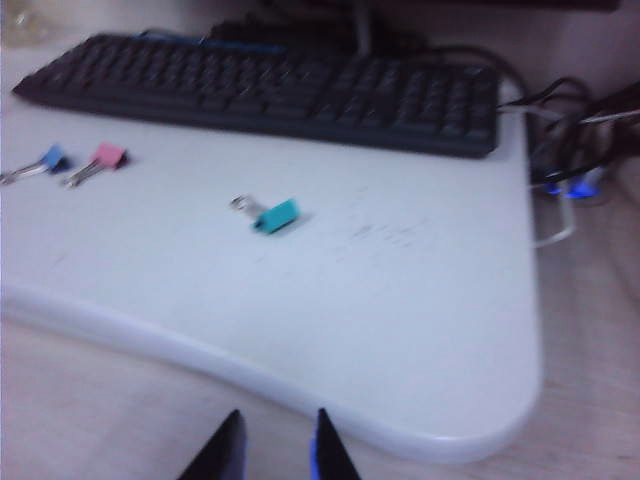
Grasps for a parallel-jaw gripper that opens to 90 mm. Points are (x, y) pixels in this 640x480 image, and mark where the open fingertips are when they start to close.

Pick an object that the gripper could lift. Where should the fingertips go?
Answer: [[246, 233], [307, 214]]

